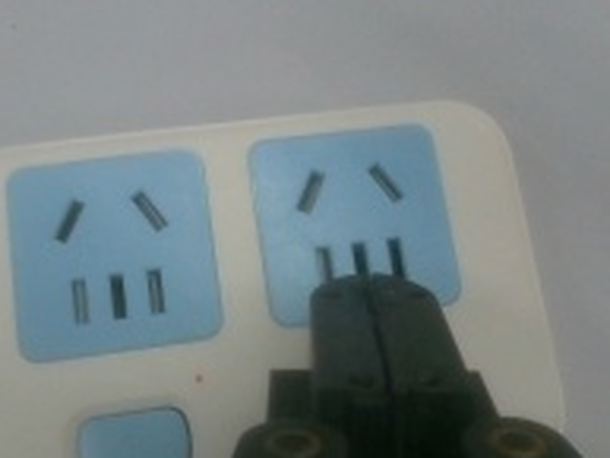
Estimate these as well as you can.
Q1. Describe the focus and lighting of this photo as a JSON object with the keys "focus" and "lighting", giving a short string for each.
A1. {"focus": "soft and slightly blurry", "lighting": "dim and even"}

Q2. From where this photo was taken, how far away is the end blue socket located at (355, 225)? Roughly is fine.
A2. Approx. 0.12 metres.

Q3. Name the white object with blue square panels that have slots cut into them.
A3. A power strip

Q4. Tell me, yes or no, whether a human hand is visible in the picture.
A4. No, there isn't one.

